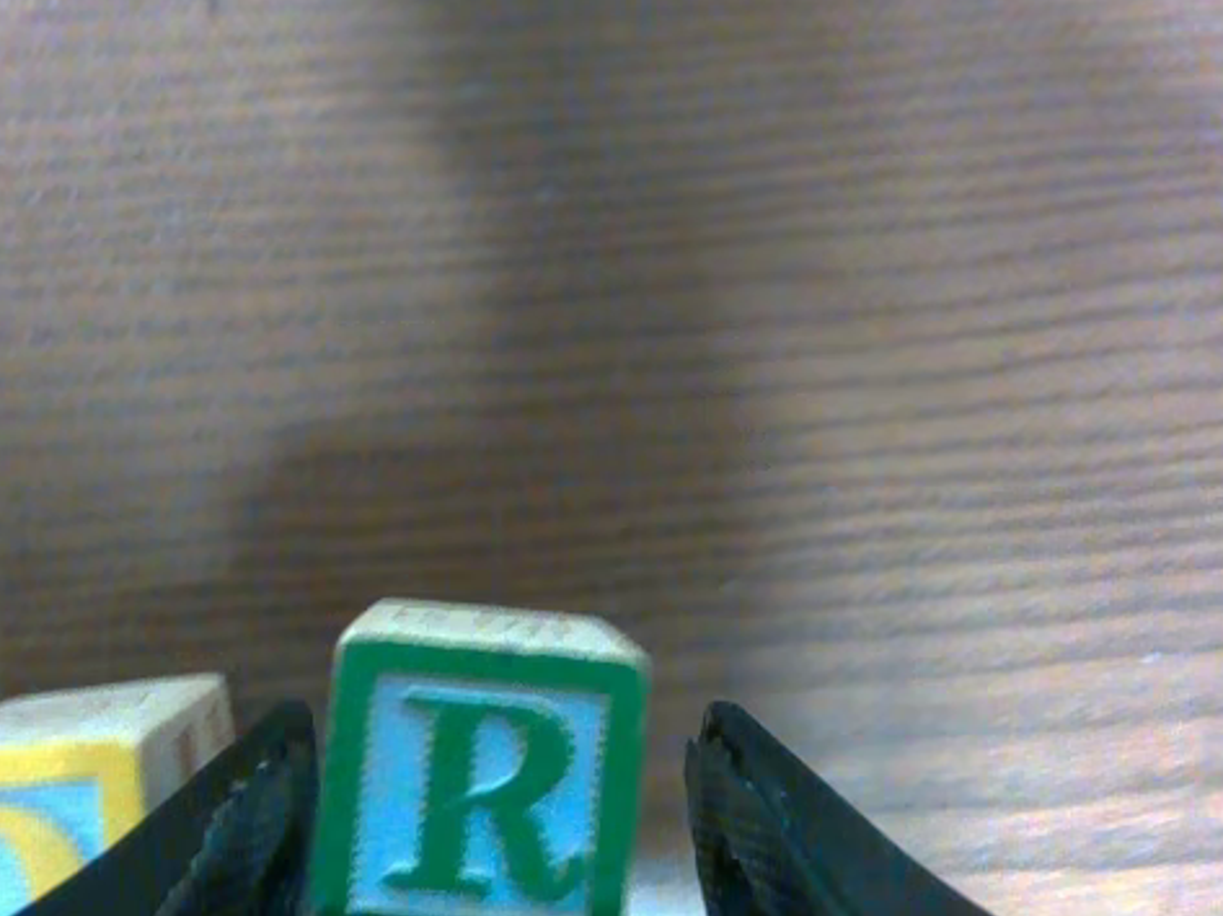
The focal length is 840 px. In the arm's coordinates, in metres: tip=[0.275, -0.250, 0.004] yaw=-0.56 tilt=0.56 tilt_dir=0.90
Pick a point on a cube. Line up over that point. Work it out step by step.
Cube: pixel (487, 705)
Spot straight below the gripper: (489, 754)
Offset right in the image ~ -0.001 m
Offset up in the image ~ 0.009 m
Image right, in the arm's axes = (cos(yaw), sin(yaw)) = (cos(-0.56), sin(-0.56)) = (0.847, -0.531)
Image up, in the arm's axes = (-sin(yaw), cos(yaw)) = (0.531, 0.847)
Move = offset right * image right + offset up * image up = -0.001 * (0.847, -0.531) + 0.009 * (0.531, 0.847) = (0.004, 0.008) m
New position = tip + move = (0.275, -0.250) + (0.004, 0.008) = (0.279, -0.242) m
Length of the move = sqrt(0.004**2 + 0.008**2) = 0.009 m
Lined up before moving (within 0.02 m)? 0.009 < 0.02, so yes
